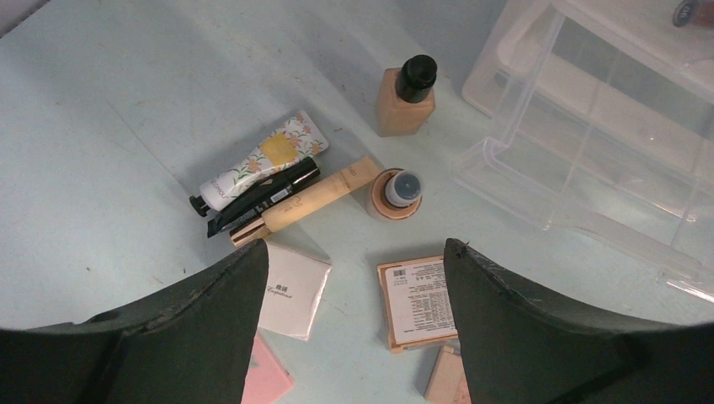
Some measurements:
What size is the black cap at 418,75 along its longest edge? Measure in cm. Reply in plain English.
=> It measures roughly 3.0 centimetres.
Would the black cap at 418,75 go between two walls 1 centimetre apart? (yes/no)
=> No
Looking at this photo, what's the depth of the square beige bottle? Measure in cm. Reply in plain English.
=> It's roughly 23.4 centimetres from the lens.
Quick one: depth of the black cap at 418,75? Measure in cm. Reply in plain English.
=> Its depth is about 21.4 centimetres.
